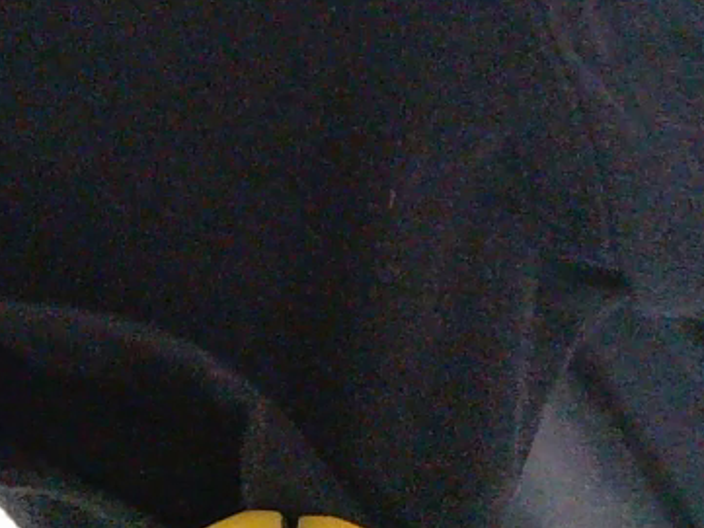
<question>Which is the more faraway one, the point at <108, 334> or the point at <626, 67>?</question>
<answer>The point at <626, 67></answer>
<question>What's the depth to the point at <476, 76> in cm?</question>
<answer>13.1 cm</answer>
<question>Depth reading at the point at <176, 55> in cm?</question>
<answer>11.7 cm</answer>
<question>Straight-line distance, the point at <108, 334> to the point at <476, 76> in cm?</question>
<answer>7.4 cm</answer>
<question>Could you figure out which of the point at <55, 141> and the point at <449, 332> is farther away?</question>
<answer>The point at <449, 332></answer>
